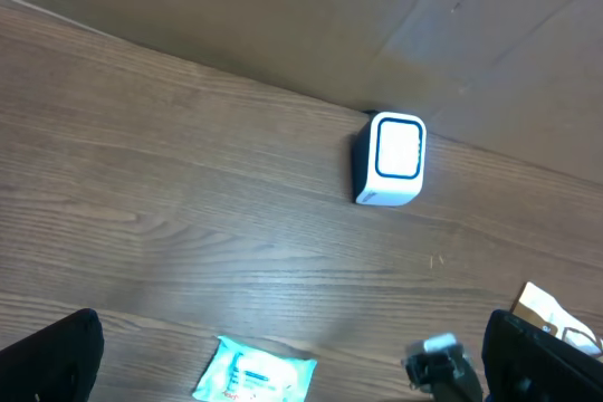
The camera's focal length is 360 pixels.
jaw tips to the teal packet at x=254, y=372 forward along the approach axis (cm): 24.3
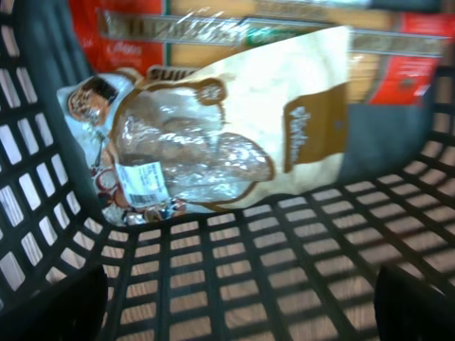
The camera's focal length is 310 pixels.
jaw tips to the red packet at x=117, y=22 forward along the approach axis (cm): 16.6
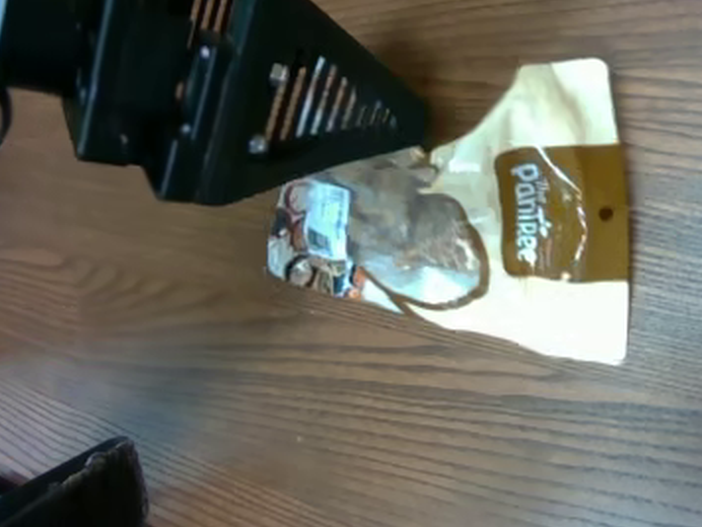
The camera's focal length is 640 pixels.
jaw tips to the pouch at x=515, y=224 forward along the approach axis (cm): 23.1
